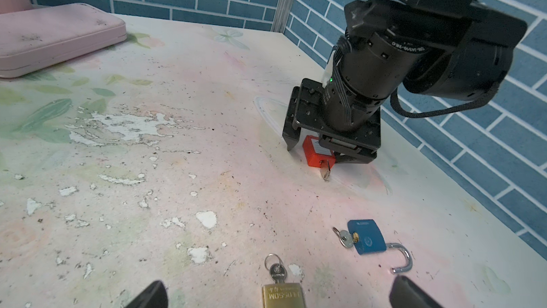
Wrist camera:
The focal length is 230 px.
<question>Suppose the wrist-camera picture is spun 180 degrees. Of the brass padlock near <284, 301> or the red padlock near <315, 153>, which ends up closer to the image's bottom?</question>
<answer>The red padlock.</answer>
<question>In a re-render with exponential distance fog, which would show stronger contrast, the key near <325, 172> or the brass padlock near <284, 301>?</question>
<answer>The brass padlock.</answer>
